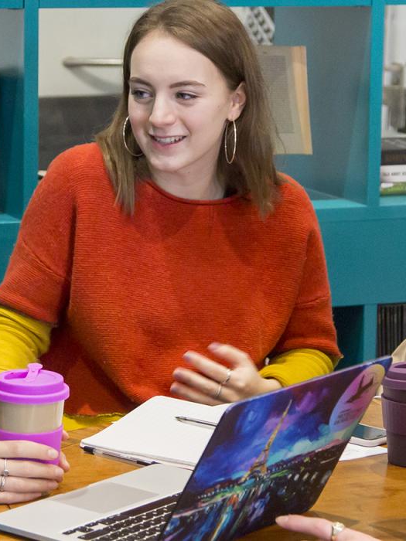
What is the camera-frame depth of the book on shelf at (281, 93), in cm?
283.0
